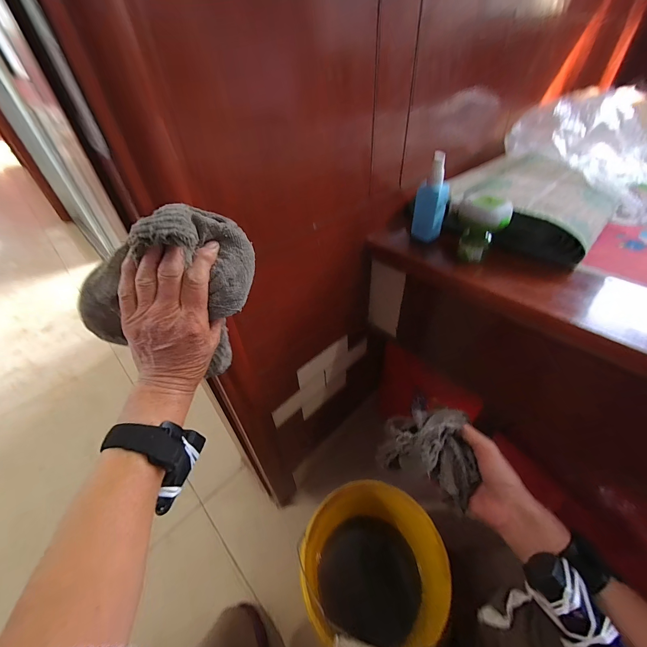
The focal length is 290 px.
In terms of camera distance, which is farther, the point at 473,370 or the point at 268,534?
the point at 268,534

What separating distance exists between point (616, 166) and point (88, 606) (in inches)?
40.05

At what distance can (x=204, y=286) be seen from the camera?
0.261 m

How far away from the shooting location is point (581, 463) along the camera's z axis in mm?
490

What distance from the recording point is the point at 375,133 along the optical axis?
39.8 centimetres

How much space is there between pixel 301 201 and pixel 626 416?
511mm

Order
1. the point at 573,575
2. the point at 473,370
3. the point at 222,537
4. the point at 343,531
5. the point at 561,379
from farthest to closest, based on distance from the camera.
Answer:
1. the point at 343,531
2. the point at 222,537
3. the point at 473,370
4. the point at 561,379
5. the point at 573,575

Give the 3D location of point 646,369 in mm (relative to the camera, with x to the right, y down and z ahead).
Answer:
(342, 49, 306)

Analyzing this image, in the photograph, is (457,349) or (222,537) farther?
(222,537)

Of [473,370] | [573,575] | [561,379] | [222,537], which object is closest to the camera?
[573,575]

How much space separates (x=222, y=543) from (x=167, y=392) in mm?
676

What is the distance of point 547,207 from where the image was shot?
42.4 cm

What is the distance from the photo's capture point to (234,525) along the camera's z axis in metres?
0.757

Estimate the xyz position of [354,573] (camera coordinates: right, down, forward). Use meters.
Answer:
(0.098, 0.802, 0.929)

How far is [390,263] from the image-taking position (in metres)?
0.500

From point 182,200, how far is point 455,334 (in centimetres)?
55.7

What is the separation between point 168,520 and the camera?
0.742 meters

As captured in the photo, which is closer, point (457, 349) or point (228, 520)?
point (457, 349)

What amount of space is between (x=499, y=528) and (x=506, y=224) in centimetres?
36.6

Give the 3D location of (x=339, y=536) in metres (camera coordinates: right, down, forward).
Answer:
(0.052, 0.704, 0.956)

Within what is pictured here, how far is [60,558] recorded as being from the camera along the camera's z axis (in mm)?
182

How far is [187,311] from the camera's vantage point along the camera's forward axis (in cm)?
26.0

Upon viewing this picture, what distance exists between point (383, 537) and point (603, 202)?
1.039 metres
